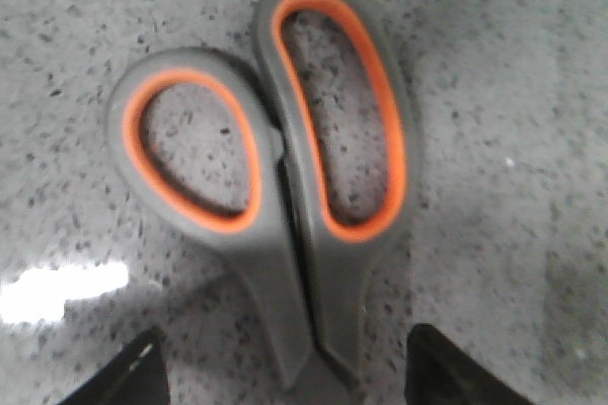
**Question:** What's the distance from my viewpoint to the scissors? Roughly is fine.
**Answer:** 14 centimetres

